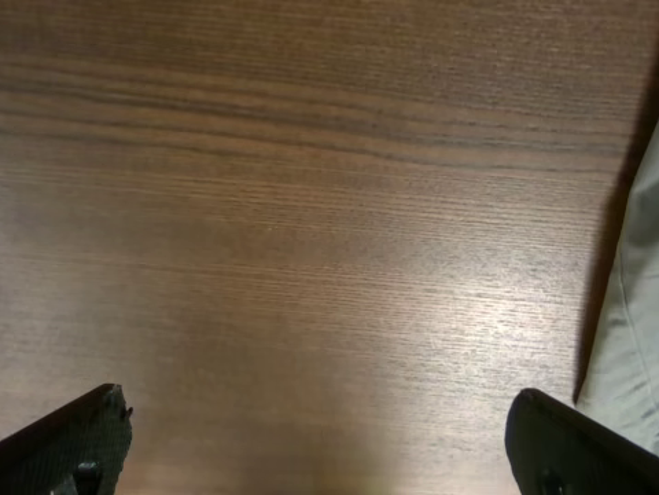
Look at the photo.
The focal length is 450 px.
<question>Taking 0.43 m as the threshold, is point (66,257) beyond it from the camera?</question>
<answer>No</answer>
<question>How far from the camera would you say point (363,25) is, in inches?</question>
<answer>7.7 in</answer>
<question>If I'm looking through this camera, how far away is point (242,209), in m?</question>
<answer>0.233 m</answer>
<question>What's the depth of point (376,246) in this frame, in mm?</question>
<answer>241 mm</answer>
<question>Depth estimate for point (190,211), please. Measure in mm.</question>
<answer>233 mm</answer>
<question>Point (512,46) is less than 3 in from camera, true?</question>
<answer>No</answer>
